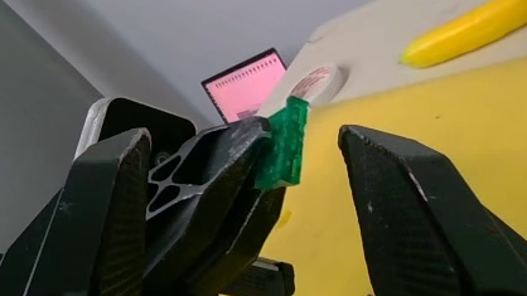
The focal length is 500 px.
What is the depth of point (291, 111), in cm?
10.1
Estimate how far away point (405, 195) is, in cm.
7.4
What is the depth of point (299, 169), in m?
0.100
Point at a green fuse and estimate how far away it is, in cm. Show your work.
Position in the image: (281, 166)
Opposite edges: (277, 186), (289, 98)
Apparent size = √((289 - 277)² + (186 - 98)²) = 89 px
True size ≈ 1.8 cm
Distance = focal length · true size / apparent size = 500 · 1.8 / 89 = 10.1 cm
